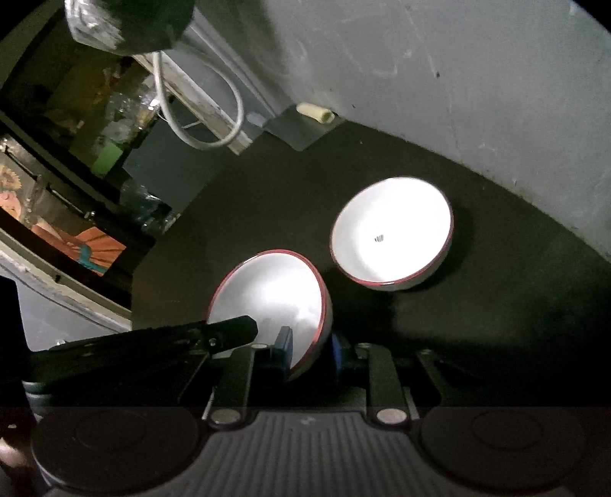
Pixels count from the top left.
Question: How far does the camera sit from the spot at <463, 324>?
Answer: The depth is 153 millimeters.

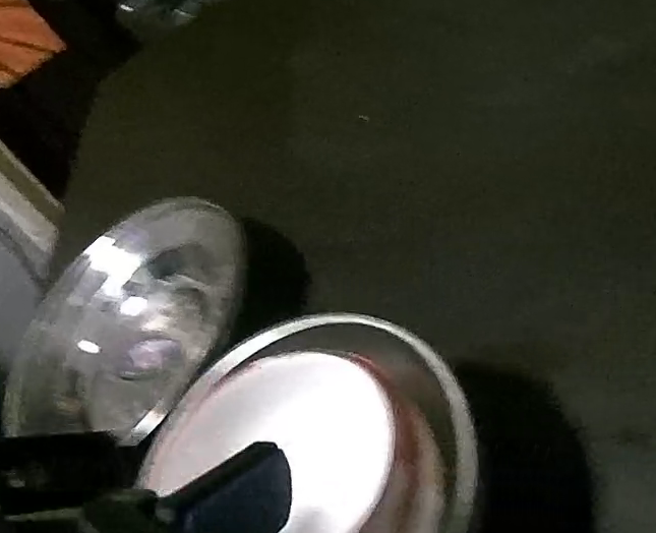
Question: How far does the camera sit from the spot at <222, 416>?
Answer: The depth is 240 millimeters.

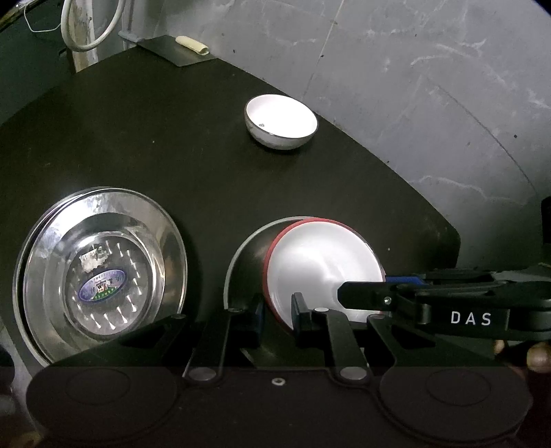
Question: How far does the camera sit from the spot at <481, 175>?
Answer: The depth is 255 millimeters.

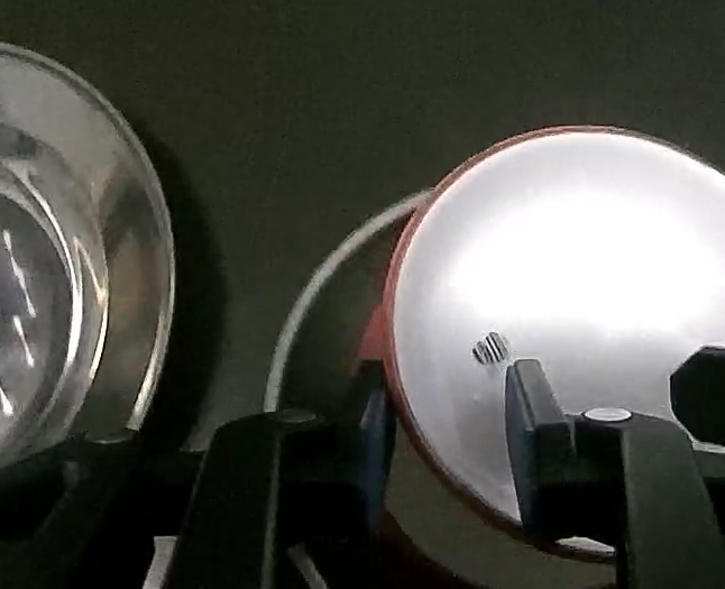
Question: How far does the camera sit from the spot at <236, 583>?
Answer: The depth is 70 millimeters.

